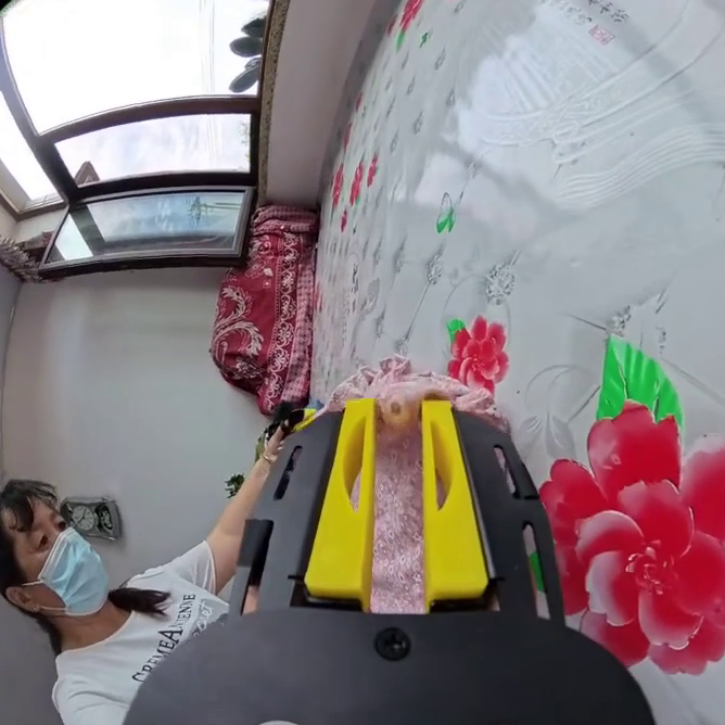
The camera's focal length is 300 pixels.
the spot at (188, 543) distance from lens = 152.8 cm
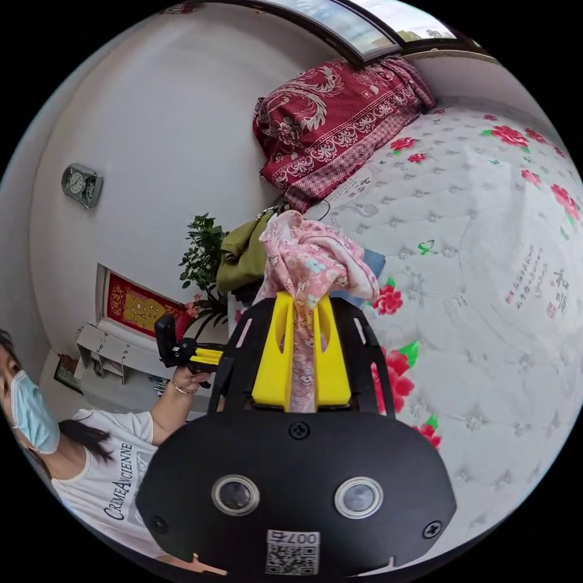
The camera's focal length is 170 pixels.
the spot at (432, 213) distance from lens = 38.4 cm
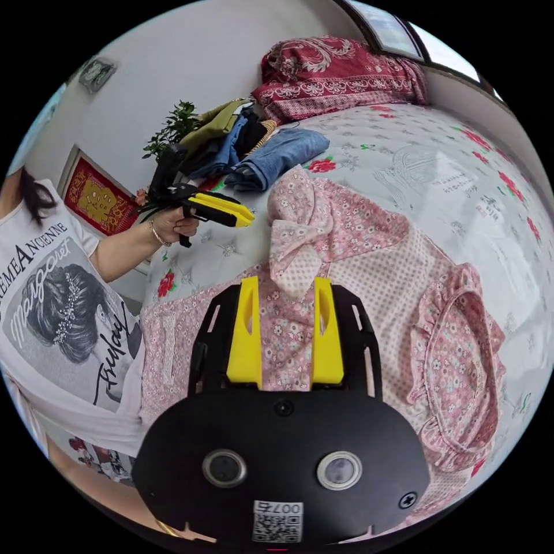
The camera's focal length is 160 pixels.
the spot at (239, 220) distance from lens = 21.9 cm
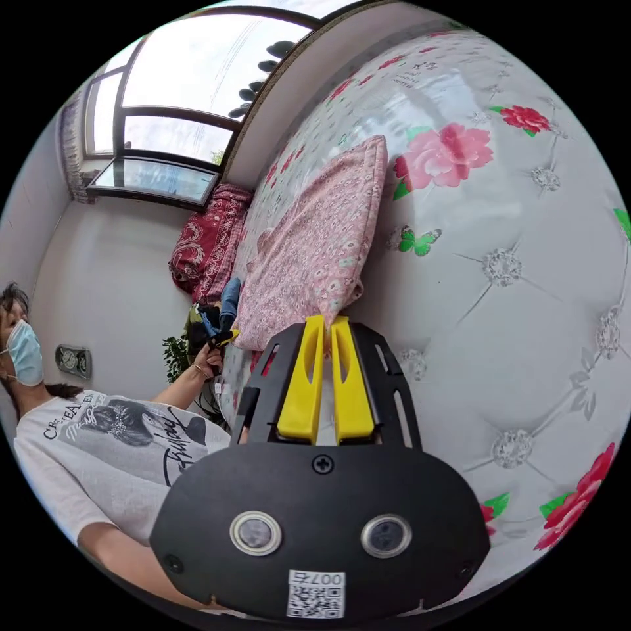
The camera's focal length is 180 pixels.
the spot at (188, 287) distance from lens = 139.6 cm
